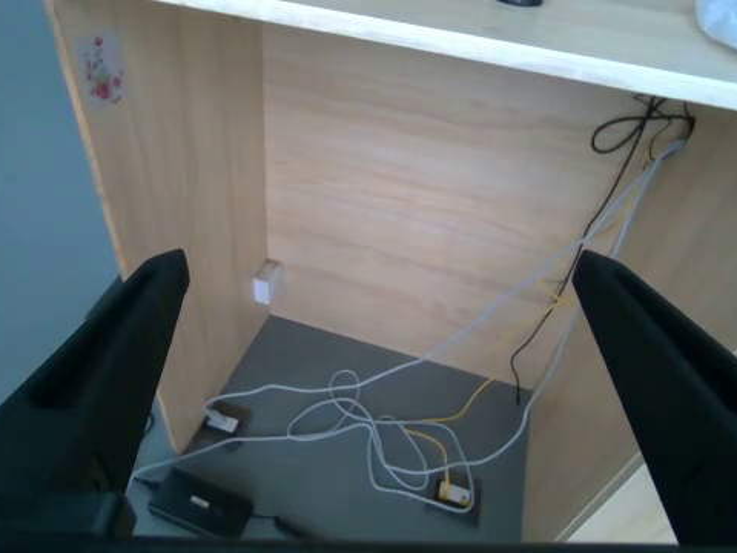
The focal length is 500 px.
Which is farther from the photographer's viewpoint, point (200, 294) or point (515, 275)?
point (515, 275)

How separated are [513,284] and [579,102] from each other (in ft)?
1.409

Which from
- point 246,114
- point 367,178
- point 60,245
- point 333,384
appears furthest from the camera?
point 60,245

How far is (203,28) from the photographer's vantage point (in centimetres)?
75.4

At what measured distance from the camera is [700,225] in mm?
724

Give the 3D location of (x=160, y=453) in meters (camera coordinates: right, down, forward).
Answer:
(-0.473, 0.402, 1.129)

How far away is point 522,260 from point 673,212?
13.82 inches

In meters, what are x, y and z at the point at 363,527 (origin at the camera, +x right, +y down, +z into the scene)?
(-0.012, 0.542, 1.091)

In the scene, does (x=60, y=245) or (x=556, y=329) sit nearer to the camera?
(x=556, y=329)

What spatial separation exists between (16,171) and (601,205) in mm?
1815

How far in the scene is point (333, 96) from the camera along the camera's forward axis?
3.258ft

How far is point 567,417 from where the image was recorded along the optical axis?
1.030 m

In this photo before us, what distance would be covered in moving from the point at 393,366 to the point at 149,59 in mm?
952

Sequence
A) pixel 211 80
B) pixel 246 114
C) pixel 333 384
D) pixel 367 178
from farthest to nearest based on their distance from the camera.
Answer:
1. pixel 333 384
2. pixel 367 178
3. pixel 246 114
4. pixel 211 80

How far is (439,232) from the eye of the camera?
1.139 metres

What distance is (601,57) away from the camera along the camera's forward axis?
1.276 ft

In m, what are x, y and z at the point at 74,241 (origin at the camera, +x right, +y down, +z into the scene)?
(-0.936, -0.111, 1.577)

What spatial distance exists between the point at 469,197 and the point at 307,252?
42.7 centimetres

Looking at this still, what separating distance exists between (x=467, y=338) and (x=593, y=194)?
0.482m

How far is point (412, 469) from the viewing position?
118.2 centimetres

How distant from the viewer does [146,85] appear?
660mm

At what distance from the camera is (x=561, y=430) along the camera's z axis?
1.048m

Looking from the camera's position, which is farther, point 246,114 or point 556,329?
point 556,329
